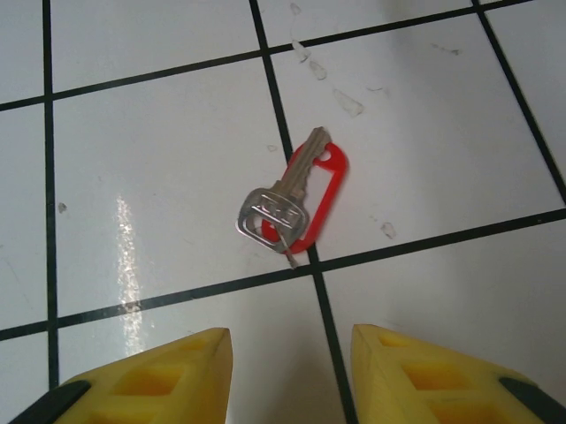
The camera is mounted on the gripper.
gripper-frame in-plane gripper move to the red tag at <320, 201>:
Right: 1.2cm and up: 1.6cm
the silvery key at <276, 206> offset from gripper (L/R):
Left: 0.5cm
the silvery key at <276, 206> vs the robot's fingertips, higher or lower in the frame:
Higher
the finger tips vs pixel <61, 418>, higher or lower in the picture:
Higher
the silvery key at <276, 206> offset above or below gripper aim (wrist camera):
Up: 1.6cm
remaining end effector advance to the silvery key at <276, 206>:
5.4cm
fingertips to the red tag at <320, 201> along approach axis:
5.6cm
